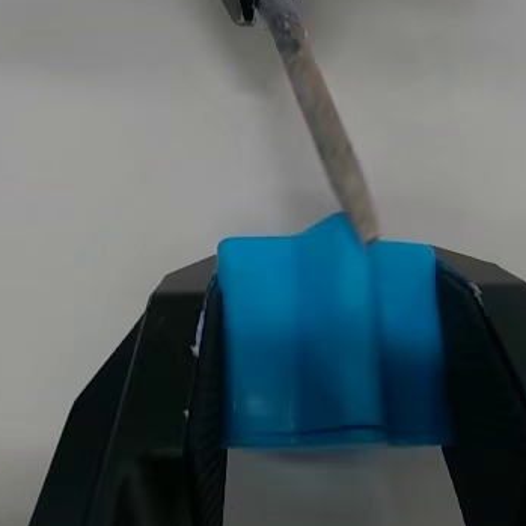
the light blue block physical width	0.03 m
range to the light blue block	0.08 m
